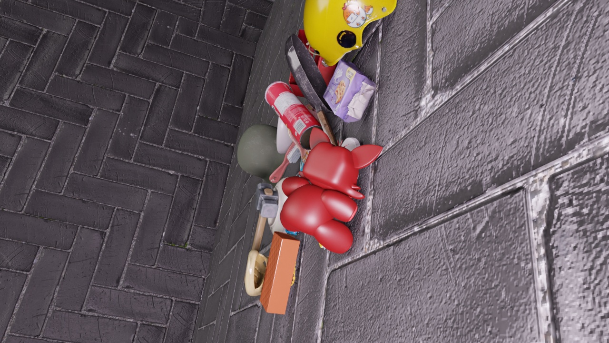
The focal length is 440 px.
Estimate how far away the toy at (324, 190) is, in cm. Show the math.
Edges: (369, 144), (335, 253)
True span ≈ 20.4 cm
Apparent span = √((369 - 335)² + (253 - 144)²) = 114 px
Distance from the camera = focal length · true span / apparent span = 440 · 20.4 / 114 = 78.7 cm
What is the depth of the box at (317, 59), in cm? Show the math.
Edges: (302, 28), (302, 96)
True span ≈ 18.3 cm
Apparent span = 96 - 28 = 68 px
Distance from the camera = focal length · true span / apparent span = 440 · 18.3 / 68 = 118.4 cm
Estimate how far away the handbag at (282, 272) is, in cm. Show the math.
Edges: (288, 234), (271, 313)
True span ≈ 19.3 cm
Apparent span = √((288 - 271)² + (313 - 234)²) = 81 px
Distance from the camera = focal length · true span / apparent span = 440 · 19.3 / 81 = 104.8 cm
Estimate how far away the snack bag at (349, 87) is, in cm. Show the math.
Edges: (359, 70), (338, 116)
True span ≈ 10.6 cm
Apparent span = √((359 - 338)² + (116 - 70)²) = 51 px
Distance from the camera = focal length · true span / apparent span = 440 · 10.6 / 51 = 91.5 cm
